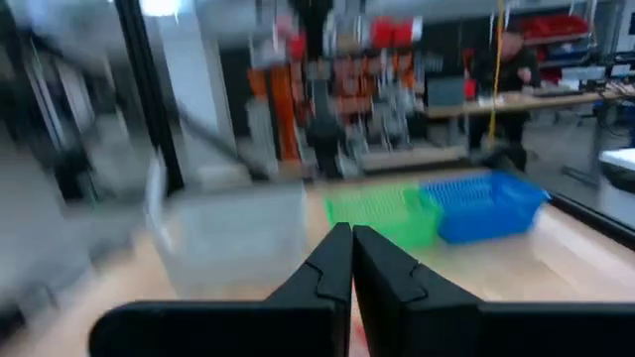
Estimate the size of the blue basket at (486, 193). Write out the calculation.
Actual span ≈ 14.7 cm
Edge pixels: (445, 213), (547, 195)
Span in pixels = √((547 - 445)² + (213 - 195)²) = 104 px
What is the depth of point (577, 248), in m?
0.406
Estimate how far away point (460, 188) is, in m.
0.534
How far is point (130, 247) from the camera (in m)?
0.539
